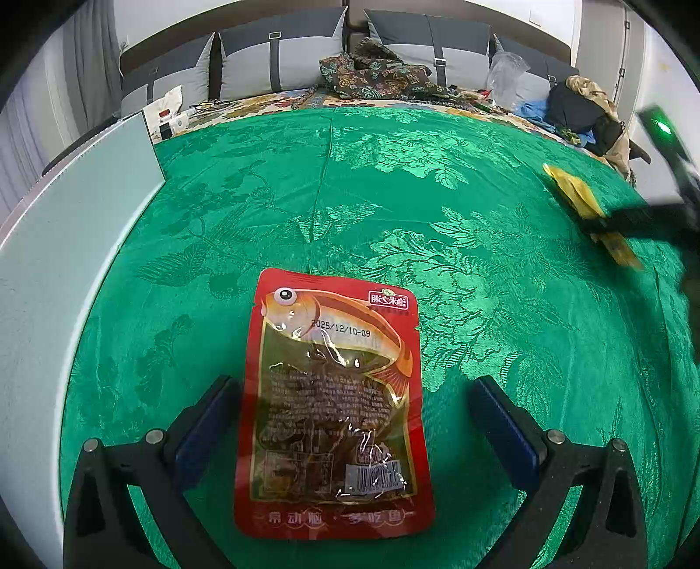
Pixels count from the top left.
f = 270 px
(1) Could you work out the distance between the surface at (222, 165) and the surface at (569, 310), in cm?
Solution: 34.3 centimeters.
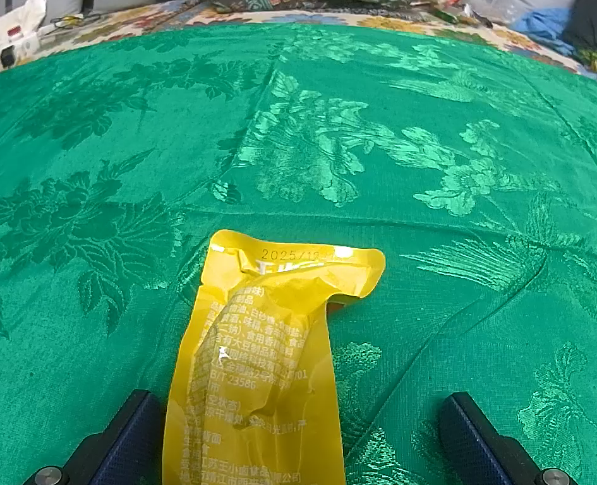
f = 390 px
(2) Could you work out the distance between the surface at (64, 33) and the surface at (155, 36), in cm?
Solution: 77.5 centimeters.
